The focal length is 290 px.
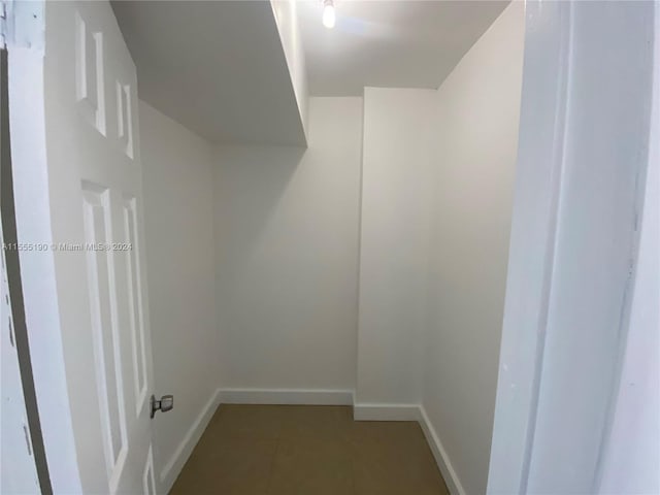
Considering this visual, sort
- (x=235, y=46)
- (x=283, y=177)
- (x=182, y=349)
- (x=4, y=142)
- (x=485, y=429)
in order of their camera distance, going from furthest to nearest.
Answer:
(x=283, y=177), (x=182, y=349), (x=485, y=429), (x=235, y=46), (x=4, y=142)

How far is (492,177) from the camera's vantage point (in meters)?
1.35

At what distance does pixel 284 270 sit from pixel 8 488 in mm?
1990

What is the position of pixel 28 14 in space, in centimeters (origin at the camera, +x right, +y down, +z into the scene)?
(-39, -30, 39)

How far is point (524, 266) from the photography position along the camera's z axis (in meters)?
0.47

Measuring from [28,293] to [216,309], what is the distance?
213 cm

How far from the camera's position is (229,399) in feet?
8.14

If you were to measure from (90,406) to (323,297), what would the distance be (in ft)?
6.44

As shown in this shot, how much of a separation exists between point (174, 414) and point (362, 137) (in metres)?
2.20

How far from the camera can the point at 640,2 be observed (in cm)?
34

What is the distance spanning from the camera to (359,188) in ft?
7.58

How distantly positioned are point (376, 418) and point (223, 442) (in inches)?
44.4

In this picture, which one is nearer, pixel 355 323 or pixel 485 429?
pixel 485 429

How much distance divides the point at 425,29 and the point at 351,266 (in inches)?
62.1

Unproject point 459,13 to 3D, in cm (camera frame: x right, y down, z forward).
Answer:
(57, -103, 130)

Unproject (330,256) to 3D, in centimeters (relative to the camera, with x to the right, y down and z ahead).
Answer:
(0, 7, 239)

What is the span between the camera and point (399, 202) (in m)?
2.15

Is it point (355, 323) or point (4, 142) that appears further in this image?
point (355, 323)

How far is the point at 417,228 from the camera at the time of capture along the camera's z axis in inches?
85.4

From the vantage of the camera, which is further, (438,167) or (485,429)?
(438,167)

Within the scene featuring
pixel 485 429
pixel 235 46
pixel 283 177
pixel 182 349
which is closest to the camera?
pixel 235 46

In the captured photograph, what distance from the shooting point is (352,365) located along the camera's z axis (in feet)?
8.09

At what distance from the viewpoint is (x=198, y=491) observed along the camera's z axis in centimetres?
167
